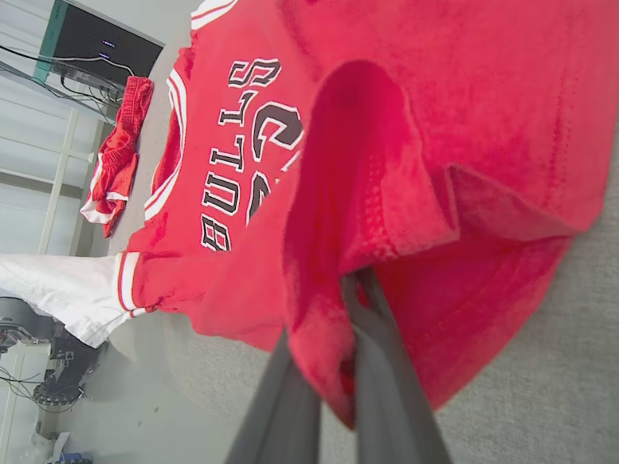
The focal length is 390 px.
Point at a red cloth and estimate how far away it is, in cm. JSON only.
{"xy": [116, 153], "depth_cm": 53.2}
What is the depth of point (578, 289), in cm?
12.2
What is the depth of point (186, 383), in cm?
31.2
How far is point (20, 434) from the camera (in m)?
2.208
